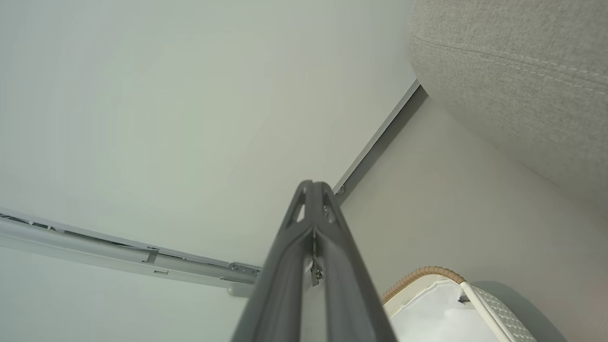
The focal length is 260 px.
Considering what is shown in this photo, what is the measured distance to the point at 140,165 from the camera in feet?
2.167

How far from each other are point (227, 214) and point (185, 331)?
0.316 metres

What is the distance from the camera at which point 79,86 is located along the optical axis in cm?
52.2

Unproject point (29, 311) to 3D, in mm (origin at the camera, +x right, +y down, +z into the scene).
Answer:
(-569, 291, 510)

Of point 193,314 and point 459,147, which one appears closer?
point 459,147

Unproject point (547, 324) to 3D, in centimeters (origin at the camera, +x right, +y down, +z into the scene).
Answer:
(34.5, 21.8, 35.3)

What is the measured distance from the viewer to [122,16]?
18.74 inches

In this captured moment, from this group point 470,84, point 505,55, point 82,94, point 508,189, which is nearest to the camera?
point 505,55

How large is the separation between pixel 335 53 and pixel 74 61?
539 mm

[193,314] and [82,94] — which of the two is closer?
[82,94]

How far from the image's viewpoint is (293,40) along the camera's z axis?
1.864 feet

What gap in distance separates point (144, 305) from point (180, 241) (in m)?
0.217

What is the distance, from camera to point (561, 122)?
17.4cm

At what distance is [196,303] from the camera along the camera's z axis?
0.720 meters

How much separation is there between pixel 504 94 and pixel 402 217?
476 mm

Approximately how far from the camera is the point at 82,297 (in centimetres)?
58.3

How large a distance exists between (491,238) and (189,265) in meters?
0.819

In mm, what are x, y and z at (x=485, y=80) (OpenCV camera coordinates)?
(161, -80, 227)

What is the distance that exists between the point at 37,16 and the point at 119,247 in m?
0.599

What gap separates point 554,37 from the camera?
6.38 inches

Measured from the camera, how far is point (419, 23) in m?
0.305

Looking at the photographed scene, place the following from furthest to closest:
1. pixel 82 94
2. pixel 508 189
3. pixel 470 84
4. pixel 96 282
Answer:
pixel 96 282, pixel 82 94, pixel 508 189, pixel 470 84

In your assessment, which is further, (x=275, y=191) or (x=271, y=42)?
(x=275, y=191)
